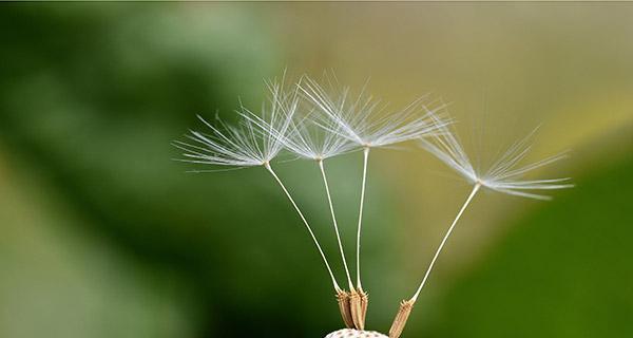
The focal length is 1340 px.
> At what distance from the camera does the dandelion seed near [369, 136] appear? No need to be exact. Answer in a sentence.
It's 4 inches away.
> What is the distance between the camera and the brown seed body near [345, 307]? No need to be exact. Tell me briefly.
Looks like 4 inches.
